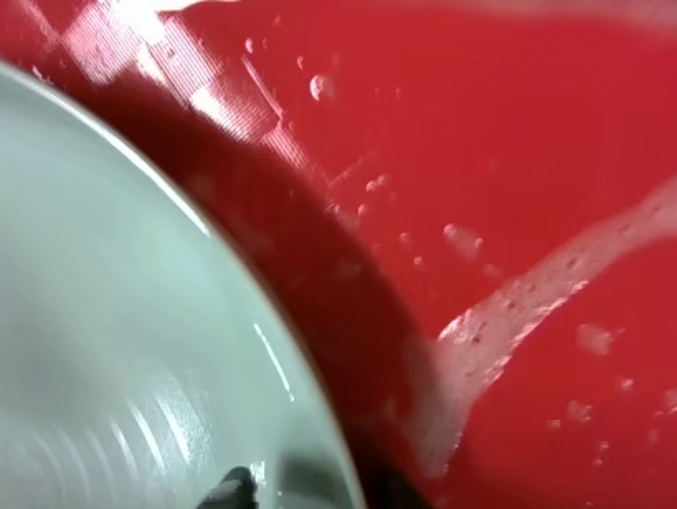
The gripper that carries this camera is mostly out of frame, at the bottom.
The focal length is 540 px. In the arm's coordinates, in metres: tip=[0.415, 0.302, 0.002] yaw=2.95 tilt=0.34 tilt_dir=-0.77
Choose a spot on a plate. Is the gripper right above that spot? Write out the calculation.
Plate: pixel (52, 364)
Where the gripper would land: (320, 484)
Gap right in the image ≈ -0.061 m
Gap up in the image ≈ 0.015 m
Image right, in the arm's axes = (cos(yaw), sin(yaw)) = (cos(2.95), sin(2.95)) = (-0.982, 0.190)
Image up, in the arm's axes = (-sin(yaw), cos(yaw)) = (-0.190, -0.982)
Move = gap right * image right + gap up * image up = -0.061 * (-0.982, 0.190) + 0.015 * (-0.190, -0.982) = (0.057, -0.026) m
Target = tip + move = (0.415, 0.302) + (0.057, -0.026) = (0.472, 0.276) m
Distance to move = sqrt(0.057^2 + (-0.026)^2) = 0.063 m
Lined up (within 0.02 m)? 0.063 >= 0.02, so no
